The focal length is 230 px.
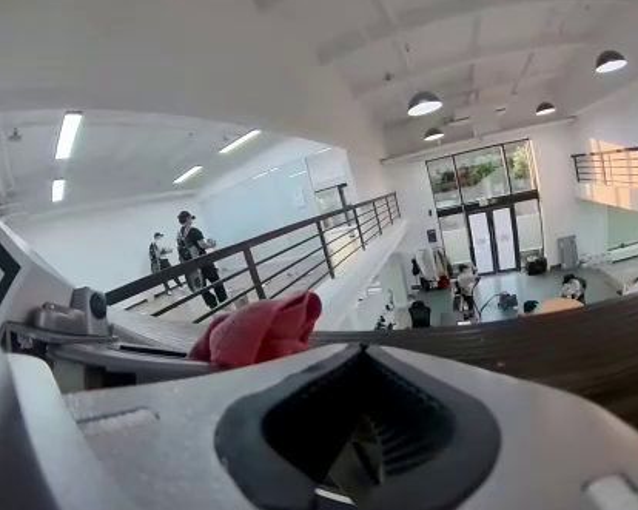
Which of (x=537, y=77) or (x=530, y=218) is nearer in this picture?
(x=537, y=77)

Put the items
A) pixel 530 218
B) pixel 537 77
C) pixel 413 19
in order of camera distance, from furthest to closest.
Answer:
1. pixel 530 218
2. pixel 537 77
3. pixel 413 19

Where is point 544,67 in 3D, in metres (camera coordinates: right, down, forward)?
(5.077, -4.392, 2.766)

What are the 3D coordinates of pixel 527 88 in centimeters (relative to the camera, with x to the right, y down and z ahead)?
(561.1, -461.5, 383.8)

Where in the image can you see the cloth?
[259,325]

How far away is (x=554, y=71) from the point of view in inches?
111.34

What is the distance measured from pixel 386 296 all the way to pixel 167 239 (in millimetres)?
6206

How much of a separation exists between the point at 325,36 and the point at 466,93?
159.96 inches

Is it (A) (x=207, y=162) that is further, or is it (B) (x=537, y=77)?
(A) (x=207, y=162)

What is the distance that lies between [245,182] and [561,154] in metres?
9.182

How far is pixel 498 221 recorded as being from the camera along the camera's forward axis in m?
5.970

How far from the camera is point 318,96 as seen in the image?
3225 millimetres

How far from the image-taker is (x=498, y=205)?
5826mm

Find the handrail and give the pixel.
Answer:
(634, 335)

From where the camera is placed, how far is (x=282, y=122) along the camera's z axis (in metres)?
2.582

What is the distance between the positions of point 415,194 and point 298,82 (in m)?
5.280

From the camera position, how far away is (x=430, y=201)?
261.02 inches

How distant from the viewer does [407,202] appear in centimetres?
694.3

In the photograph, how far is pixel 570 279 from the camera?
3285 mm
